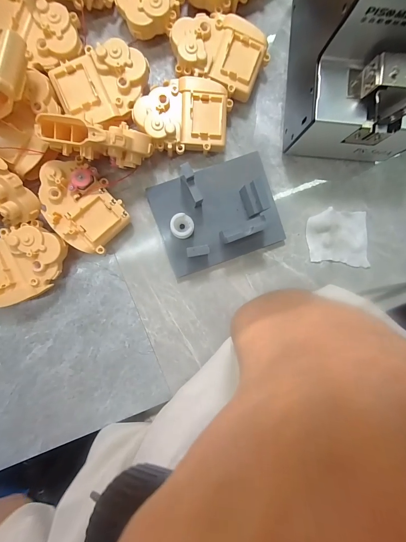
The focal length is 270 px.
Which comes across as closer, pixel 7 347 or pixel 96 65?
pixel 96 65

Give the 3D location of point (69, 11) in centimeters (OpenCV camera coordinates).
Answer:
(-14.0, -27.2, 28.1)

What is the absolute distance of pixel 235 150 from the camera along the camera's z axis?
319 millimetres

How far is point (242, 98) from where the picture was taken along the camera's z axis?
29.8 centimetres

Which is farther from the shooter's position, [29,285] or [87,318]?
[87,318]

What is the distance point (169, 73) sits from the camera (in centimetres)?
31.2

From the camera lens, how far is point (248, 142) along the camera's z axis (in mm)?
321

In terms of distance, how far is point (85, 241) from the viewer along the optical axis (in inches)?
11.18

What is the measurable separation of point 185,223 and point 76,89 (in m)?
0.176

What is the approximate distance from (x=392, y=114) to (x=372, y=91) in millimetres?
33

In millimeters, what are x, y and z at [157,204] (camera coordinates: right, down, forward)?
(-53, -78, 312)

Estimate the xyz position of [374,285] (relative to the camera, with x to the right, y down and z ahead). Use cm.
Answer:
(21.7, 1.8, 33.8)

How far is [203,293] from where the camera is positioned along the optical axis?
325 mm

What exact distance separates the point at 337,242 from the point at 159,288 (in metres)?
0.227

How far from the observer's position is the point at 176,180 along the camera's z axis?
1.006ft

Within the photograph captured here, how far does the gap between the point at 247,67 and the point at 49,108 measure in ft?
0.697

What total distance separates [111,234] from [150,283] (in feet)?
0.237

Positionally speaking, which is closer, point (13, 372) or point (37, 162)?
point (37, 162)

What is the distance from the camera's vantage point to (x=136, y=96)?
11.23 inches

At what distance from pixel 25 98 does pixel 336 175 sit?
1.150ft

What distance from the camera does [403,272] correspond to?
343 mm
